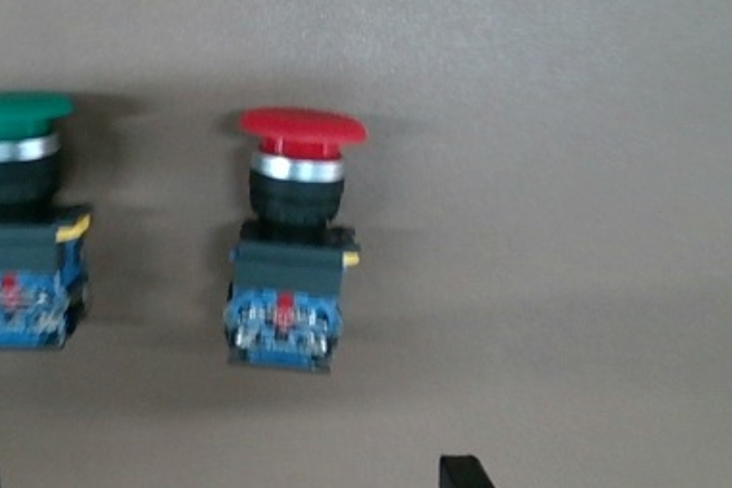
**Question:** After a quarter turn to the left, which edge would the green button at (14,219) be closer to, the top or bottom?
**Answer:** Bottom

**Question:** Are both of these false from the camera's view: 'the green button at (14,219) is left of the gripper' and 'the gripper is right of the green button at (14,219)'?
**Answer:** No

